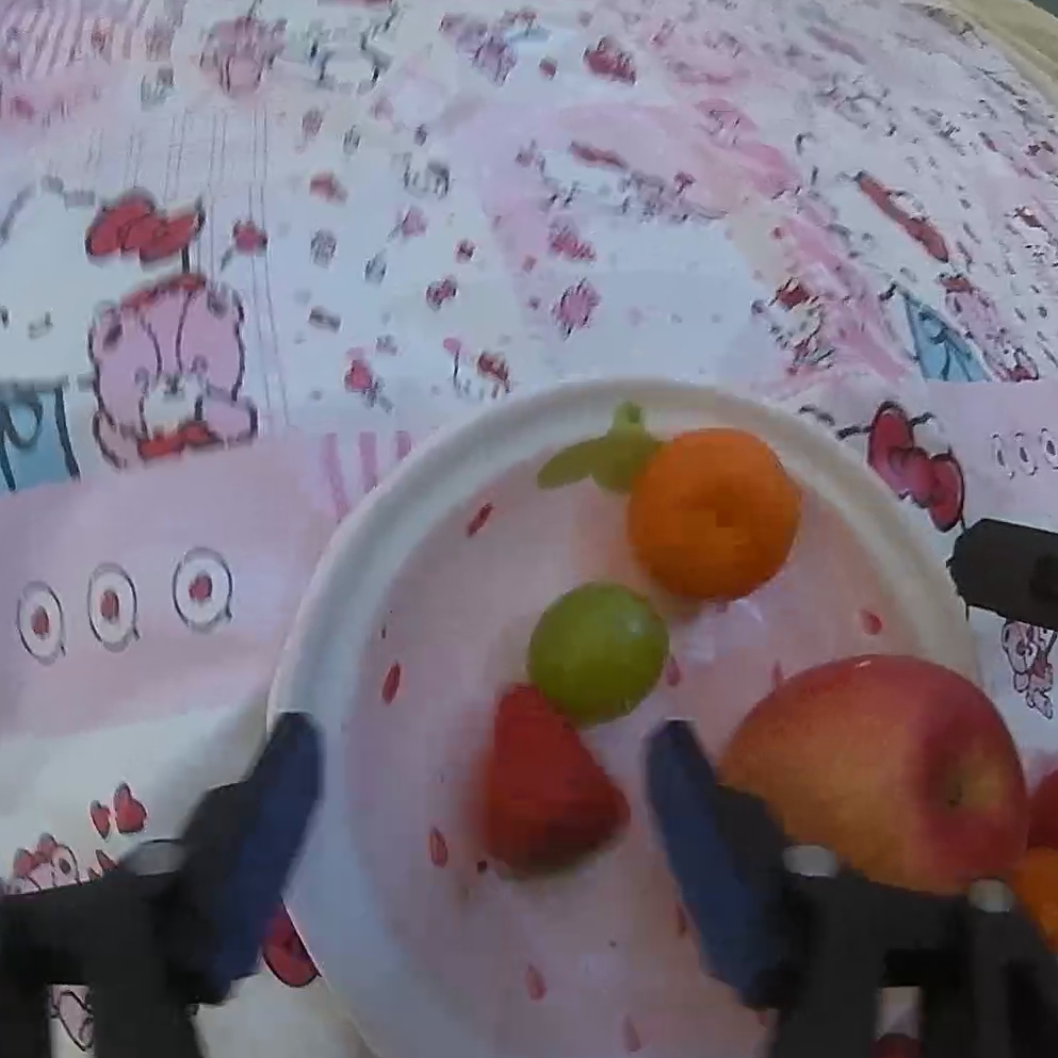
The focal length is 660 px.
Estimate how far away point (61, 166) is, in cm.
17.2
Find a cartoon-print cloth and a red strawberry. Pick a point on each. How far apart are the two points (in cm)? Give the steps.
Cartoon-print cloth: at (178, 209), depth ≈ 17.4 cm
Red strawberry: at (551, 804), depth ≈ 12.8 cm
Offset in the image plane ≈ 19.8 cm
Depth offset = 17.4 − 12.8 = 4.6 cm
Straight-line distance = √(offset in the image plane² + depth offset²) = √(19.8² + 4.6²) = 20.3 cm
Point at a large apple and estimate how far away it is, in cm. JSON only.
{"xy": [889, 762], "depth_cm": 10.1}
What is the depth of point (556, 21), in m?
0.248
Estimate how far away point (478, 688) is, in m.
0.156
